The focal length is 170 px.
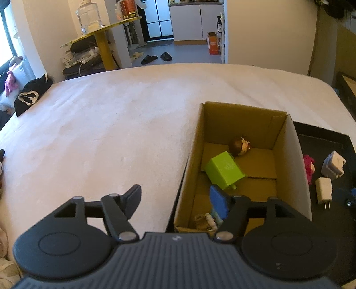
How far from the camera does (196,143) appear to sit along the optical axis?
0.703ft

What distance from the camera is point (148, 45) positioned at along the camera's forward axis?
8.249 ft

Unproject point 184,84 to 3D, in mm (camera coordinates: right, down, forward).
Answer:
(27, -207, 506)

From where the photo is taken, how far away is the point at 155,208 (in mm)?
251

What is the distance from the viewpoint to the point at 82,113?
18.82 inches

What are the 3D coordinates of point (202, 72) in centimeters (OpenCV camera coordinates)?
(9.8, -28.1, 55.5)

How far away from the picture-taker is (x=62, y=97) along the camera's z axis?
24.66 inches

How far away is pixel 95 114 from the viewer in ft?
1.508

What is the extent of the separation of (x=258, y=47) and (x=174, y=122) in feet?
4.473

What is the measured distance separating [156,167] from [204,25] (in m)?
2.513

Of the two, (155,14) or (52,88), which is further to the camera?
(155,14)

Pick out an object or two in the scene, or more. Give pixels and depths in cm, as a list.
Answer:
- green block (224, 173): 21.7 cm

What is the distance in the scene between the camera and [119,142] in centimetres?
36.1

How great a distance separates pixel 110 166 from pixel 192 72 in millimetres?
448

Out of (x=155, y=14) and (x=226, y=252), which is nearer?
(x=226, y=252)

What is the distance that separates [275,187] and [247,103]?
25.7cm

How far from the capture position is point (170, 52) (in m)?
2.052
